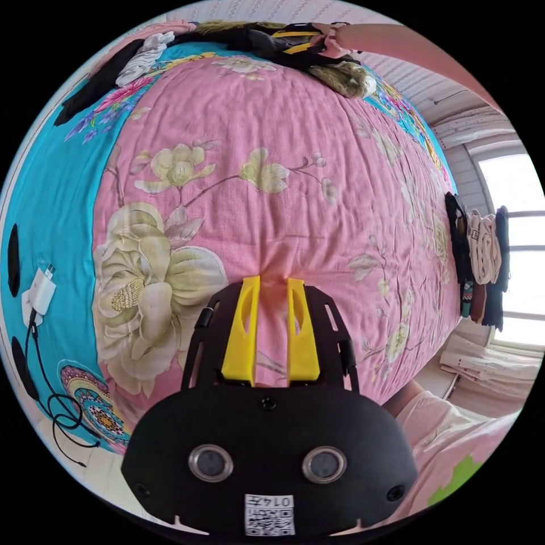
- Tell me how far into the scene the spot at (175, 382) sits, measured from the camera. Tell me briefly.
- Measured from the camera, the spot at (175, 382) is 4.3 inches away.
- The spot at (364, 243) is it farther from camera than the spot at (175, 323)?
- yes
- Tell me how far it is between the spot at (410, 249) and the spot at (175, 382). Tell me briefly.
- As the crow flies, the spot at (410, 249) to the spot at (175, 382) is 15.8 inches.
